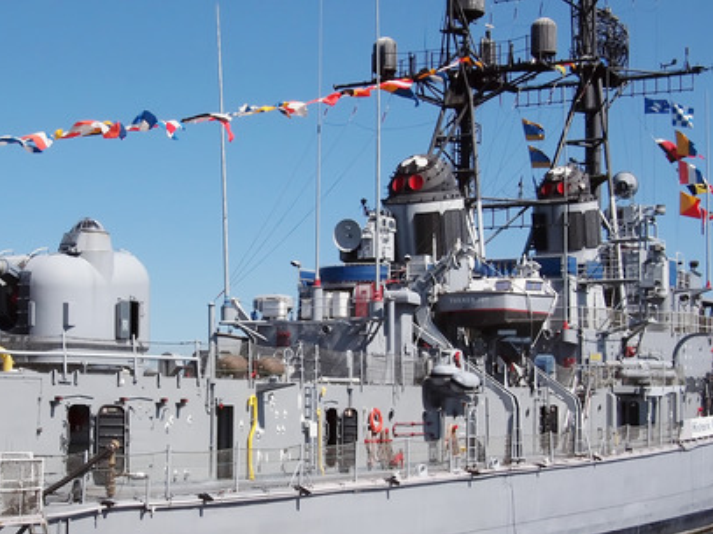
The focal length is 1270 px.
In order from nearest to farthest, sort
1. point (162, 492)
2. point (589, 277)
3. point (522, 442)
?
point (162, 492)
point (522, 442)
point (589, 277)

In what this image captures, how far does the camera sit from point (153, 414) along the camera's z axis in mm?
21936

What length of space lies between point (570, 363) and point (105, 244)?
17303 mm

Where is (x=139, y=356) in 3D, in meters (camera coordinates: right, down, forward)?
(-3.78, 1.56, 21.79)

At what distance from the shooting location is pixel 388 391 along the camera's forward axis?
28063 millimetres

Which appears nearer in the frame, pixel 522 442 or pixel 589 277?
pixel 522 442

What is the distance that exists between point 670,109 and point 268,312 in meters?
15.6

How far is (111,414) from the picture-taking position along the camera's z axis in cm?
2127

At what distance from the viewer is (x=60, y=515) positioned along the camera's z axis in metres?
18.2

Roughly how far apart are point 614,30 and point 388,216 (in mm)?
15849

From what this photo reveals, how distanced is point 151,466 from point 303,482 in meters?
3.89

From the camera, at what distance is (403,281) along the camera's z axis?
109 ft

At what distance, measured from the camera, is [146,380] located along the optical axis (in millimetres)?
21825

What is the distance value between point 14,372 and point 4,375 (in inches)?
11.6

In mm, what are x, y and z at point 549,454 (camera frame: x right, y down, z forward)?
(4737, 4636, 31761)

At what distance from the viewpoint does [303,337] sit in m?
31.6

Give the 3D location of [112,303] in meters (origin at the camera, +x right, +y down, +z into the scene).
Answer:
(-4.53, 0.68, 23.26)

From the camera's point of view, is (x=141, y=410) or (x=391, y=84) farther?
(x=391, y=84)

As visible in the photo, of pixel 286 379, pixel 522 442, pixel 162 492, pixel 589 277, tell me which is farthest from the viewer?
pixel 589 277

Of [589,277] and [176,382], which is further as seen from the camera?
[589,277]

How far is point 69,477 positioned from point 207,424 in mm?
5296

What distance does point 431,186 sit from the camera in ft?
124

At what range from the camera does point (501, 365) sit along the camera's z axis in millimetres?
34490
